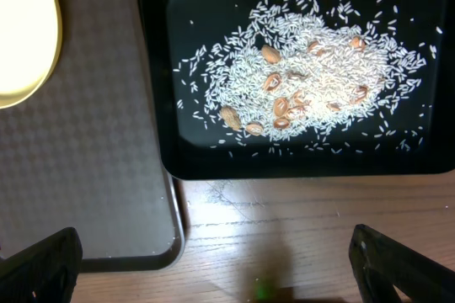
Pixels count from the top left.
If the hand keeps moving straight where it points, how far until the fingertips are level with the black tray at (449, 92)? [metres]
0.173 m.

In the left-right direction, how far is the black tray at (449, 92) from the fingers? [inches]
Right: 8.5 in.

